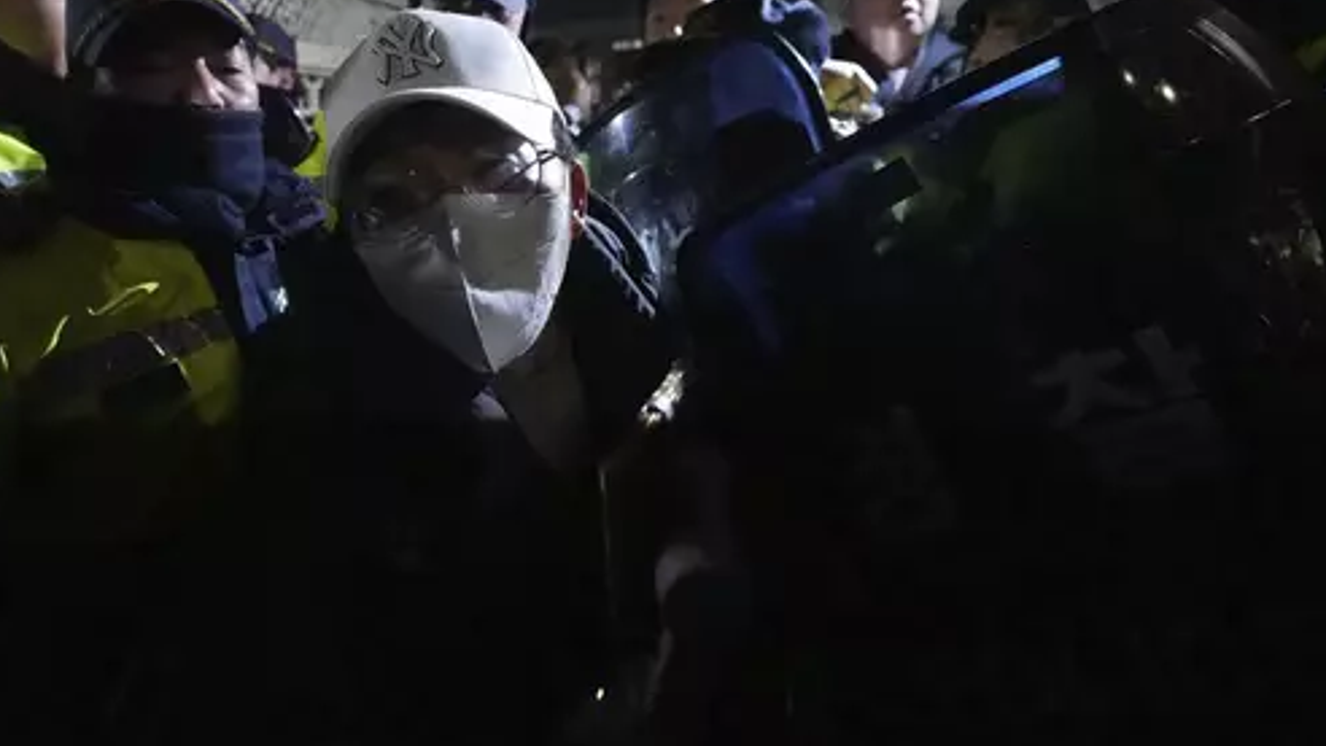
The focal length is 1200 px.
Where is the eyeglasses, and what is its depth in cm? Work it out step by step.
Location: (427, 192)
Edges: (349, 216), (564, 157)
Size in the image = √((564 - 349)² + (216 - 157)²) = 223 px
Real size ≈ 15.6 cm
Depth = focal length × real size / size in the image = 1200 × 15.6 / 223 = 83.9 cm
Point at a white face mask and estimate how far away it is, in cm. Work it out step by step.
Location: (478, 273)
Edges: (384, 297), (570, 249)
Size in the image = √((570 - 384)² + (297 - 249)²) = 192 px
Real size ≈ 13.2 cm
Depth = focal length × real size / size in the image = 1200 × 13.2 / 192 = 82.5 cm
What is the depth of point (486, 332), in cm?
81.9
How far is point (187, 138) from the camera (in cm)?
91.4
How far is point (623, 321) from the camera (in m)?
0.879
